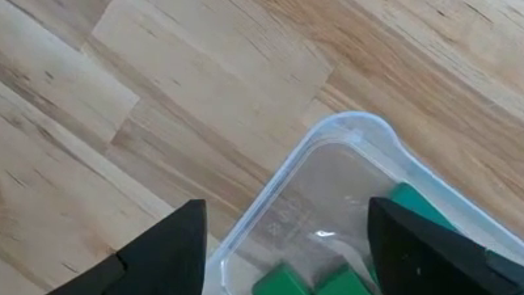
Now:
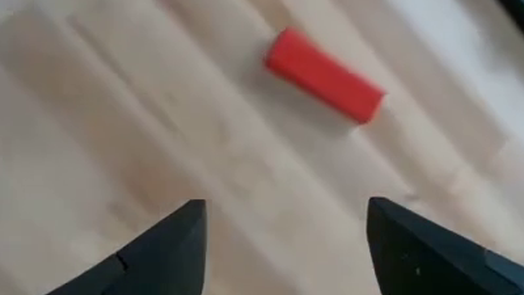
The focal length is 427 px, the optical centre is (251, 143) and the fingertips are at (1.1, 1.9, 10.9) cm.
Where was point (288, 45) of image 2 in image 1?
out of view
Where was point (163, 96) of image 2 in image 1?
out of view
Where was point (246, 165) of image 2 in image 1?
[454, 13]
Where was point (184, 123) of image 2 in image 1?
out of view
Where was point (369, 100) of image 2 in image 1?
out of view
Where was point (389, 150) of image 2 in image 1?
out of view
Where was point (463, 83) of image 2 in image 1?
out of view
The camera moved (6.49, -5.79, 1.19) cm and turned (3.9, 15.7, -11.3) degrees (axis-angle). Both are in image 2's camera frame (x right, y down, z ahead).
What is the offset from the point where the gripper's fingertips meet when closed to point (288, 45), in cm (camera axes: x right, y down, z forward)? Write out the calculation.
Same point in image 1: out of view, so can't triangulate
Depth: about 26.7 cm
Right of the camera = (x - centre x) * depth / focal length = (288 - 251) * 26.7 / 427 = 2.3 cm
Down from the camera = (y - centre y) * depth / focal length = (45 - 143) * 26.7 / 427 = -6.1 cm
From the fingertips = (right, down, depth) - fingertips = (2.3, -6.1, 26.7) - (1.1, 1.9, 10.9) = (1.2, -8.0, 15.8) cm
Would the fingertips close on that exact spot? no
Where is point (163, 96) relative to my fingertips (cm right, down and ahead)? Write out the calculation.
Same point in image 1: out of view, so can't triangulate
Depth: about 26.8 cm
Right of the camera = (x - centre x) * depth / focal length = (163 - 251) * 26.8 / 427 = -5.5 cm
Down from the camera = (y - centre y) * depth / focal length = (96 - 143) * 26.8 / 427 = -2.9 cm
From the fingertips = (right, down, depth) - fingertips = (-5.5, -2.9, 26.8) - (1.1, 1.9, 10.9) = (-6.6, -4.8, 15.9) cm
Would the fingertips close on that exact spot? no
